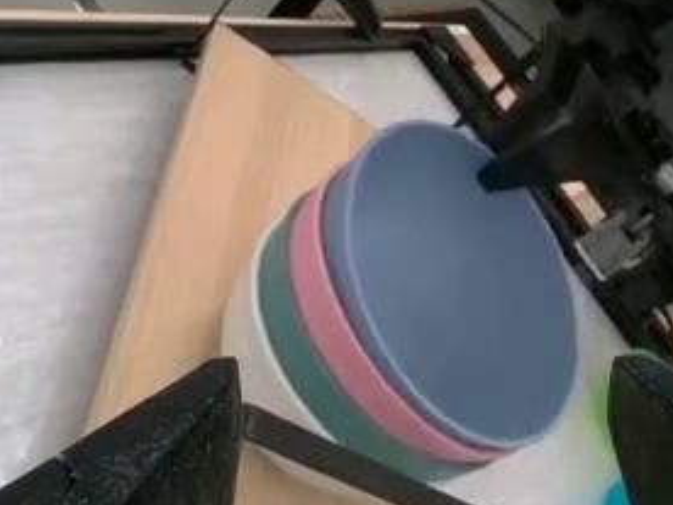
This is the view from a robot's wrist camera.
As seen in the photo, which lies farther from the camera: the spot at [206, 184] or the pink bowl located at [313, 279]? The spot at [206, 184], it's more distant.
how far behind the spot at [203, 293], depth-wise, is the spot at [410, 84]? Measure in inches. The spot at [410, 84] sits 15.5 inches further back.
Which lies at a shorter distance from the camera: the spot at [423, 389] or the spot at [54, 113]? That's the spot at [423, 389].
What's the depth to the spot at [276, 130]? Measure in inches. The spot at [276, 130] sits about 21.4 inches away.
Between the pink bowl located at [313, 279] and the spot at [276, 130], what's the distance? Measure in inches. Around 9.9 inches, point to point.
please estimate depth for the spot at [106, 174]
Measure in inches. It's 18.9 inches away.
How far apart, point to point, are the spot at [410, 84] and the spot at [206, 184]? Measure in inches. approx 15.9 inches
